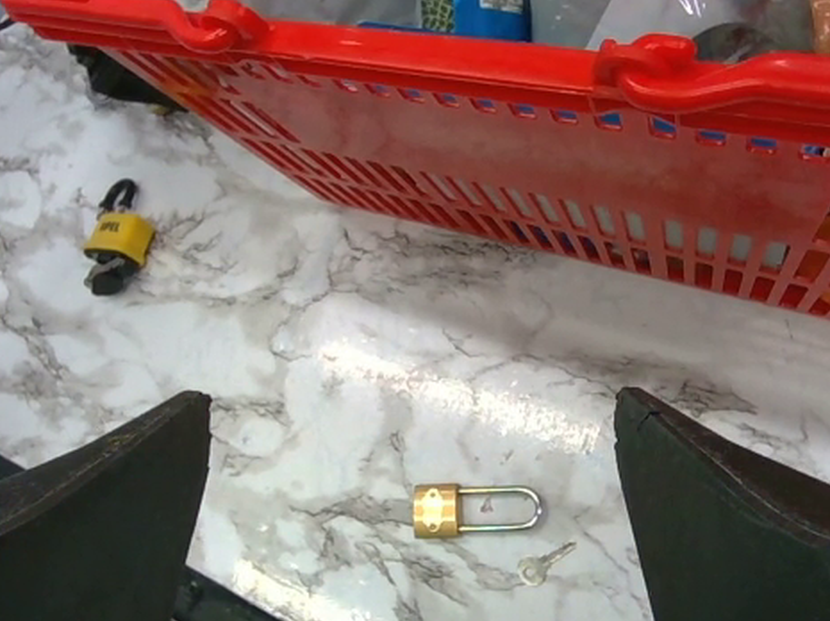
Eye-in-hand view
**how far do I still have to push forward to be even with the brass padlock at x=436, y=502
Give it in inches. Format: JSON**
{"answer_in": 3.6}

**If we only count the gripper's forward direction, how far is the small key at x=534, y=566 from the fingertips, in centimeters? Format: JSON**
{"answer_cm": 5.6}

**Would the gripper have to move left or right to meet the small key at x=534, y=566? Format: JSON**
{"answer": "right"}

